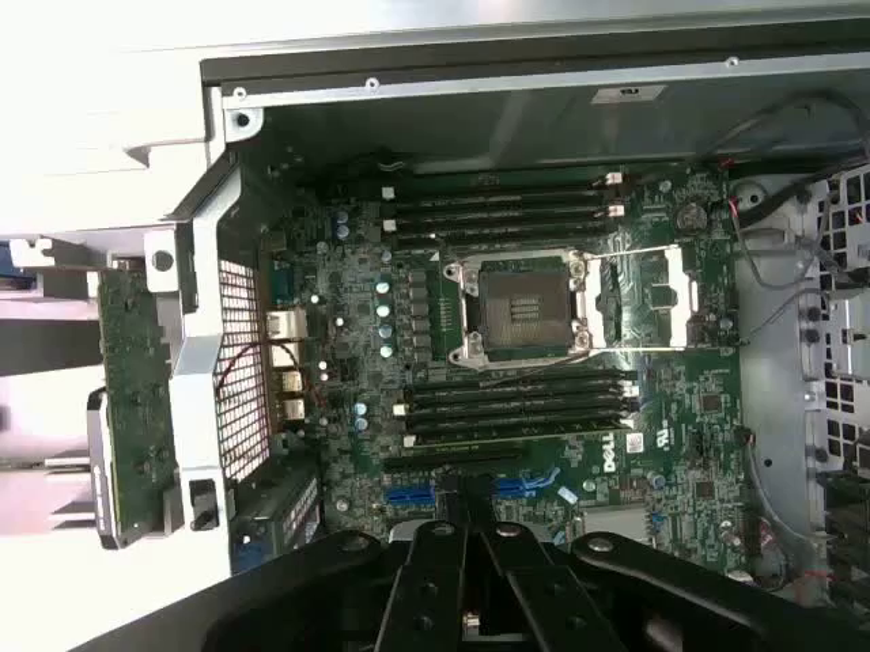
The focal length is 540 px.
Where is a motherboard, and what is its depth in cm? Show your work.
Position in the image: (521, 326)
Edges: (275, 386), (736, 365)
Span in pixels = sqrt((736 - 275)**2 + (386 - 365)**2) = 461 px
True span ~ 30.3 cm
Distance from the camera = focal length * true span / span in pixels = 540 * 30.3 / 461 = 35.5 cm
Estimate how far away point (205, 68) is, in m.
0.20
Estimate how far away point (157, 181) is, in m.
0.20
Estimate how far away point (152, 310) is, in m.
0.33
